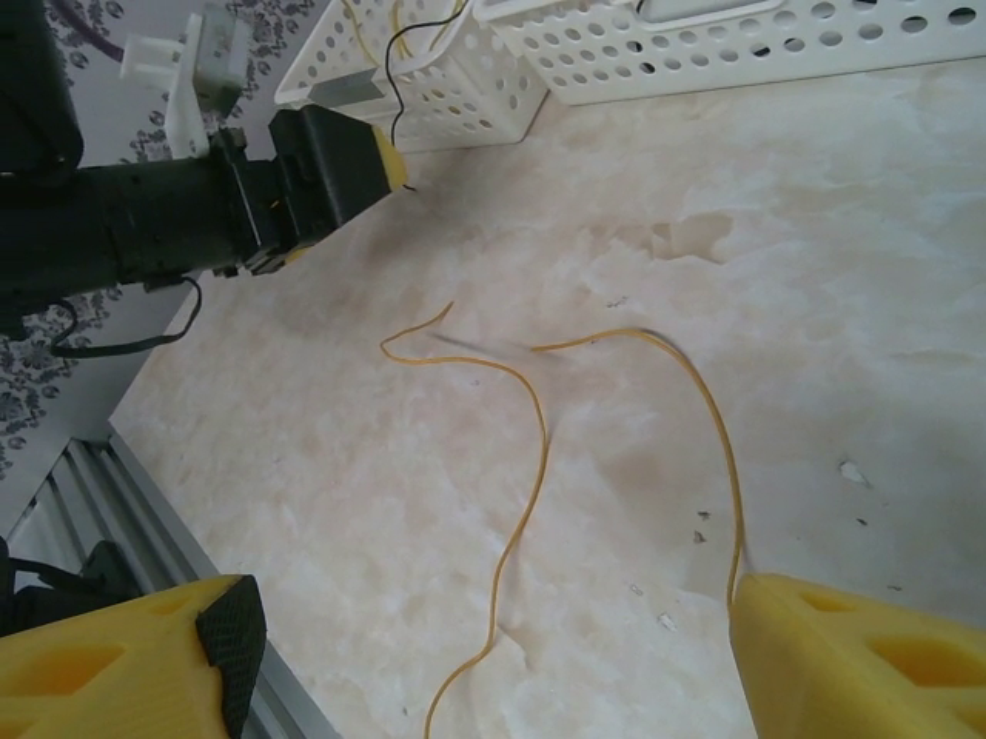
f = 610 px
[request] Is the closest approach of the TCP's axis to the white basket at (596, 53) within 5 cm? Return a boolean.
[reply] false
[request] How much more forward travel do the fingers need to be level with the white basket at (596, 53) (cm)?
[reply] 28.7 cm
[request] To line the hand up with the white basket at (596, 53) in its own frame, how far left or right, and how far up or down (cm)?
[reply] right 5.5 cm, then up 8.8 cm
